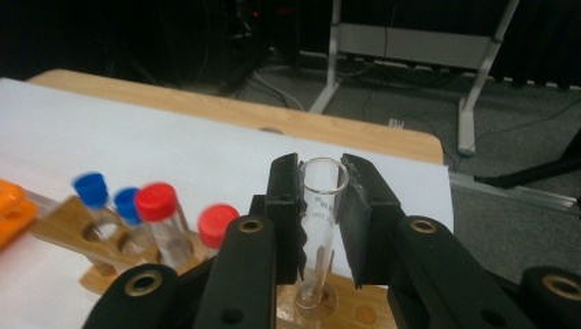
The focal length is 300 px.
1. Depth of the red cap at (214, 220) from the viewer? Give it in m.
0.145 meters
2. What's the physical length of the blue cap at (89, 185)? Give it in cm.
2.2 centimeters
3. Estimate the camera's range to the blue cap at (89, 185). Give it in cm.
17.5 centimeters
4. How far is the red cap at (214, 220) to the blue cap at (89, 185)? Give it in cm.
8.8 centimeters
